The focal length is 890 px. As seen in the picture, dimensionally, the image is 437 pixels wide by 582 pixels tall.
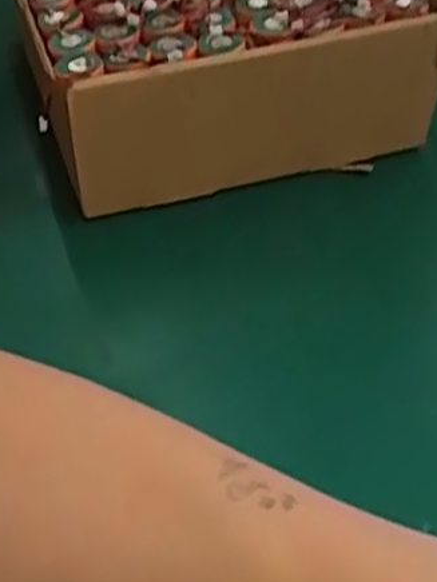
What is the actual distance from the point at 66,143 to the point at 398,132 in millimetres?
163

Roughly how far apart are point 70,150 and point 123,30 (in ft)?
0.194

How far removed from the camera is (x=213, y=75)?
0.384 meters

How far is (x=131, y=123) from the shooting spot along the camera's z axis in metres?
0.385

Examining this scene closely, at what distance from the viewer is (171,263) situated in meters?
0.438

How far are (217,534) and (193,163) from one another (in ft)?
0.688

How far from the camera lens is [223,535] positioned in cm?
25.5

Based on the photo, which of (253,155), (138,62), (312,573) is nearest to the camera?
(312,573)

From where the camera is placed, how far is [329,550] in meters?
0.250

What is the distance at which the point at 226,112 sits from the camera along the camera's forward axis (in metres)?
0.403

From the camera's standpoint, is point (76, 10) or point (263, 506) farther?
point (76, 10)

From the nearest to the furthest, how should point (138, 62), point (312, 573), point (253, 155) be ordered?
1. point (312, 573)
2. point (138, 62)
3. point (253, 155)

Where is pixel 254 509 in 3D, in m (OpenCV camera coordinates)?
(0.011, 0.064, 0.257)

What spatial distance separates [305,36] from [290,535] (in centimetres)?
23.3

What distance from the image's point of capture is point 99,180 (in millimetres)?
405

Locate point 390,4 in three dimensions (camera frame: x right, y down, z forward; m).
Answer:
(0.077, -0.129, 0.410)

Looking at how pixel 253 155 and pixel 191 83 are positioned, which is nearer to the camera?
pixel 191 83

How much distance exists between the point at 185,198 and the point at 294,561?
0.222 m

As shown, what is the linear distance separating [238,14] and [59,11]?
0.266ft

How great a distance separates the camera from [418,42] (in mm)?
409

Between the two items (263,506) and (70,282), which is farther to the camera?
(70,282)

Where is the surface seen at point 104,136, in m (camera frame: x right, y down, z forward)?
(-0.049, -0.066, 0.386)

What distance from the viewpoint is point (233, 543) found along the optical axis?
0.255m
